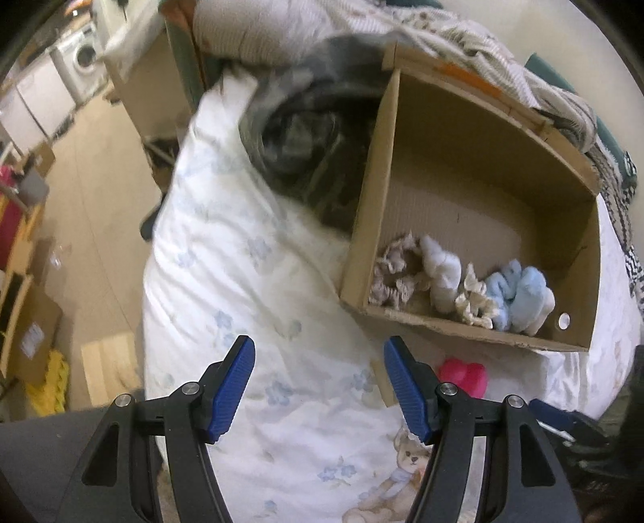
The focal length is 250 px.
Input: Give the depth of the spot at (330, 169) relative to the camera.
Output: approx. 22.3 cm
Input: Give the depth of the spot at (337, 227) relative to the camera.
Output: approx. 24.1 cm
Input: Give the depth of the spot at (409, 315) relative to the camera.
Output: approx. 13.5 cm
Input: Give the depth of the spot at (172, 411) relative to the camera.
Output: approx. 6.2 cm
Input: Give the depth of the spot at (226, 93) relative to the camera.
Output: approx. 30.9 cm
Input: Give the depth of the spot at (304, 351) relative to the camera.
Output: approx. 20.1 cm
